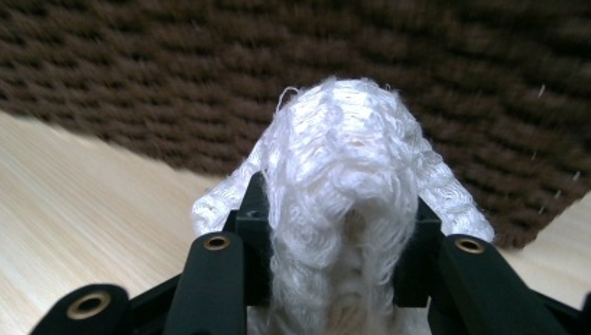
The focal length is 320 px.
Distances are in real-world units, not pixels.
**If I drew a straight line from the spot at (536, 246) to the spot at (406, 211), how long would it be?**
Around 12.7 cm, point to point.

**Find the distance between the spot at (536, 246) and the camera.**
15.3 cm or so.

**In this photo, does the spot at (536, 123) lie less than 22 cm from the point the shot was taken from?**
yep

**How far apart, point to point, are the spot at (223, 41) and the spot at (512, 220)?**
About 14.0 cm, straight-line.

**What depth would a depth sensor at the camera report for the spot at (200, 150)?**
Its depth is about 16.4 cm.

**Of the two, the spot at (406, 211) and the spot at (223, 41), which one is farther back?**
That's the spot at (223, 41).

